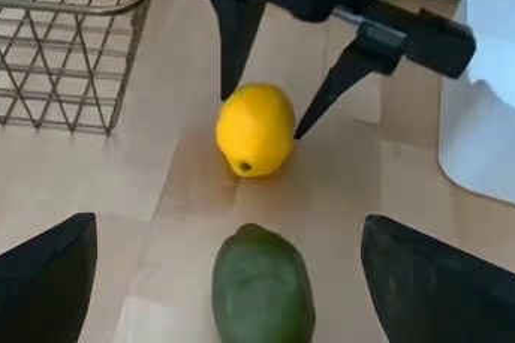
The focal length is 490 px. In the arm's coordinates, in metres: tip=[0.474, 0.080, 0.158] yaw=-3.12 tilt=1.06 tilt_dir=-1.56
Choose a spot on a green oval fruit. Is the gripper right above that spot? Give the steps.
Green oval fruit: pixel (264, 307)
Where the gripper would land: below the image
Error right in the image: about 0.026 m
Error up in the image: about 0.035 m
Image right, in the arm's axes = (cos(yaw), sin(yaw)) = (cos(-3.12), sin(-3.12)) = (-1.000, -0.022)
Image up, in the arm's axes = (-sin(yaw), cos(yaw)) = (0.022, -1.000)
Move = error right * image right + error up * image up = 0.026 * (-1.000, -0.022) + 0.035 * (0.022, -1.000) = (-0.025, -0.036) m
New position = tip + move = (0.474, 0.080) + (-0.025, -0.036) = (0.449, 0.044) m
Length of the move = sqrt((-0.025)^2 + (-0.036)^2) = 0.044 m
Lined up (within 0.02 m)? 0.044 >= 0.02, so no
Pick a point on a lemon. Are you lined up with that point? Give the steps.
Lemon: pixel (256, 117)
Where the gripper would land: below the image
Error right in the image: about 0.032 m
Error up in the image: about 0.153 m
Image right, in the arm's axes = (cos(yaw), sin(yaw)) = (cos(-3.12), sin(-3.12)) = (-1.000, -0.022)
Image up, in the arm's axes = (-sin(yaw), cos(yaw)) = (0.022, -1.000)
Move = error right * image right + error up * image up = 0.032 * (-1.000, -0.022) + 0.153 * (0.022, -1.000) = (-0.029, -0.154) m
New position = tip + move = (0.474, 0.080) + (-0.029, -0.154) = (0.445, -0.074) m
Length of the move = sqrt((-0.029)^2 + (-0.154)^2) = 0.157 m
Lined up (within 0.02 m)? 0.157 >= 0.02, so no
